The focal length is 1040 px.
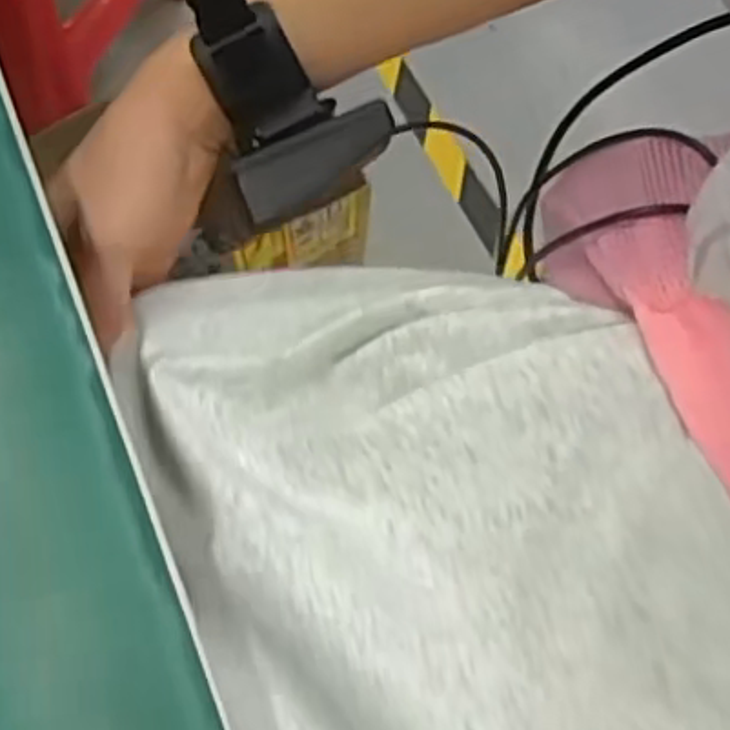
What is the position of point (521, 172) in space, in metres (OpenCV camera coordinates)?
(0.174, -0.218, 1.172)

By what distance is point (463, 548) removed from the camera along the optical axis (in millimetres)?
347

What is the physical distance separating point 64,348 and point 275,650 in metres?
0.156

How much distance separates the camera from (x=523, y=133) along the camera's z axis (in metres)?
1.139

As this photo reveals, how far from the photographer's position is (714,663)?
0.298 metres

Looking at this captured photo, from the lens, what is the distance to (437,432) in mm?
353

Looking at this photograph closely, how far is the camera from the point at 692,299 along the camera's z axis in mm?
355

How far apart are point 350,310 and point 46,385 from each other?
8.19 inches

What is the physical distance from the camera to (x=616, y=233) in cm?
38.1

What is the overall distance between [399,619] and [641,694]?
0.067 metres

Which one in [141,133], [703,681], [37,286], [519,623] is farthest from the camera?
[141,133]

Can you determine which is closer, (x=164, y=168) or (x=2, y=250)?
(x=2, y=250)

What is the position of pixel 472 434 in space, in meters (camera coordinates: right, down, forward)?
(0.034, 0.021, 0.353)

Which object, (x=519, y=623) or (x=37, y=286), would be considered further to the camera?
(x=519, y=623)

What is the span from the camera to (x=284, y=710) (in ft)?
1.064

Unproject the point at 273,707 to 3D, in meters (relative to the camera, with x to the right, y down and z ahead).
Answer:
(-0.028, 0.100, 0.325)

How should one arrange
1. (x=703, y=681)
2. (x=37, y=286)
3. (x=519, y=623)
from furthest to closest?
1. (x=519, y=623)
2. (x=703, y=681)
3. (x=37, y=286)

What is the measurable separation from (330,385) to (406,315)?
3.8cm

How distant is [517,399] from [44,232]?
183 mm

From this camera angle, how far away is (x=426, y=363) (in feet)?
1.252

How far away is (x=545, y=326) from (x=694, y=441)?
68 mm

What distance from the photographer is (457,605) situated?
338mm

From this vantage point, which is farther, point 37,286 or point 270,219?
point 270,219
